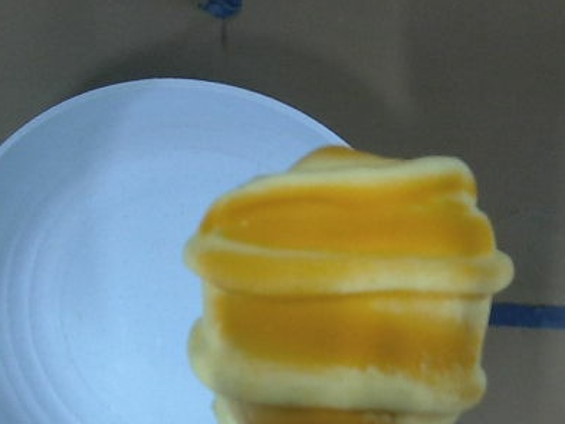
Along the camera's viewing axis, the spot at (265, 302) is 15.3 cm out.
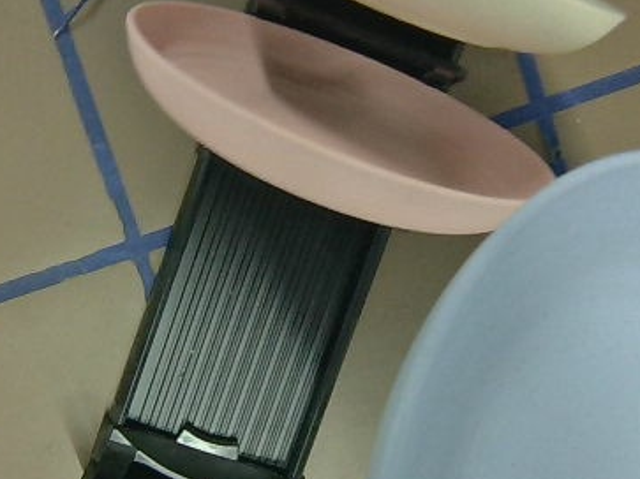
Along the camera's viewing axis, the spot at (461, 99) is 47.2 cm out.
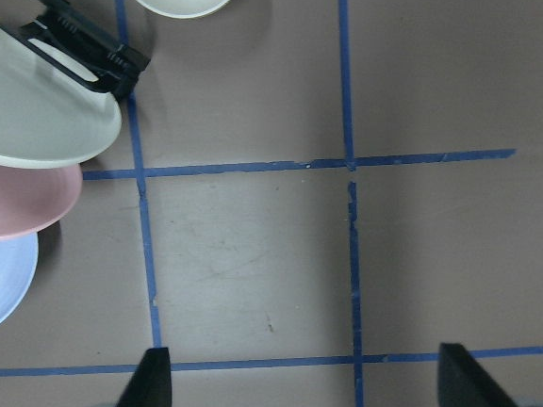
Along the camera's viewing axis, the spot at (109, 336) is 53.0 cm out.
